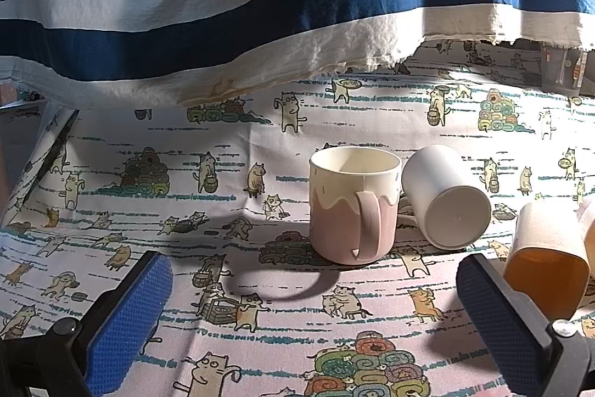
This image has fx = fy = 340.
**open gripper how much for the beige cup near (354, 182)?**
7.5 centimetres

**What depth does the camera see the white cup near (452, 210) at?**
29.2 centimetres

